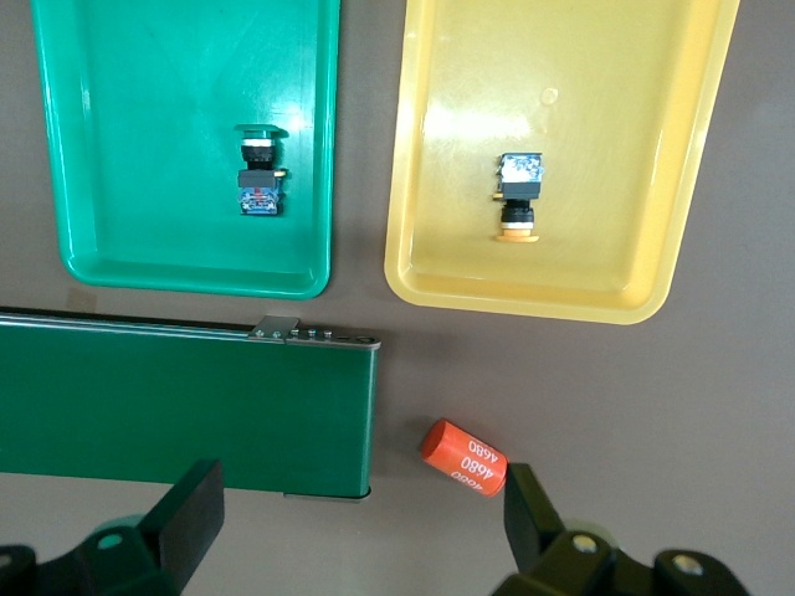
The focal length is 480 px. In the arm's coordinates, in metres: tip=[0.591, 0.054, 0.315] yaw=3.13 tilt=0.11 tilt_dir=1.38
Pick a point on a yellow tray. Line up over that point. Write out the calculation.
Yellow tray: at (600, 86)
Spot straight below the gripper: (392, 289)
Offset right in the image ~ 0.187 m
Offset up in the image ~ 0.185 m
Image right, in the arm's axes = (cos(yaw), sin(yaw)) = (cos(3.13), sin(3.13)) = (-1.000, 0.012)
Image up, in the arm's axes = (-sin(yaw), cos(yaw)) = (-0.012, -1.000)
Move = offset right * image right + offset up * image up = 0.187 * (-1.000, 0.012) + 0.185 * (-0.012, -1.000) = (-0.189, -0.183) m
New position = tip + move = (0.591, 0.054) + (-0.189, -0.183) = (0.402, -0.129) m
Distance to move = sqrt((-0.189)**2 + (-0.183)**2) = 0.263 m
Lined up already (within 0.02 m)? 0.263 >= 0.02, so no
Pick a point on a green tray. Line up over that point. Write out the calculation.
Green tray: at (150, 81)
Spot straight below the gripper: (392, 289)
Offset right in the image ~ -0.215 m
Offset up in the image ~ 0.194 m
Image right, in the arm's axes = (cos(yaw), sin(yaw)) = (cos(3.13), sin(3.13)) = (-1.000, 0.012)
Image up, in the arm's axes = (-sin(yaw), cos(yaw)) = (-0.012, -1.000)
Move = offset right * image right + offset up * image up = -0.215 * (-1.000, 0.012) + 0.194 * (-0.012, -1.000) = (0.213, -0.197) m
New position = tip + move = (0.591, 0.054) + (0.213, -0.197) = (0.804, -0.143) m
Distance to move = sqrt(0.213**2 + (-0.197)**2) = 0.290 m
Lined up already (within 0.02 m)? 0.290 >= 0.02, so no
